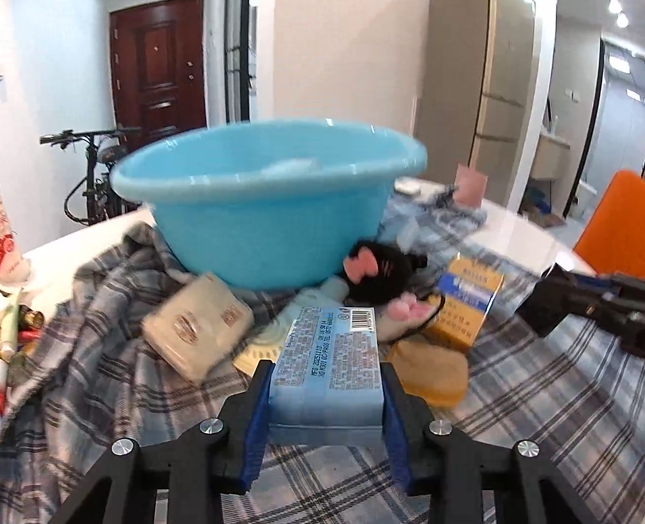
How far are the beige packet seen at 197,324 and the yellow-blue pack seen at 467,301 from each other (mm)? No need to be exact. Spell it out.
Two hundred twelve millimetres.
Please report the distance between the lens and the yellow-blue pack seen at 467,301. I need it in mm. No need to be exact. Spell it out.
Two hundred thirty-two millimetres.
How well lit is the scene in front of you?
It is brightly lit, and the objects on the table are easy to see.
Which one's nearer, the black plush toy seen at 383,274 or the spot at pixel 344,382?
The spot at pixel 344,382.
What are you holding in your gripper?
A light blue packet with printed text
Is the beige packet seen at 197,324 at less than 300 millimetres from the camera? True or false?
True.
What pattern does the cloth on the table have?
A plaid pattern
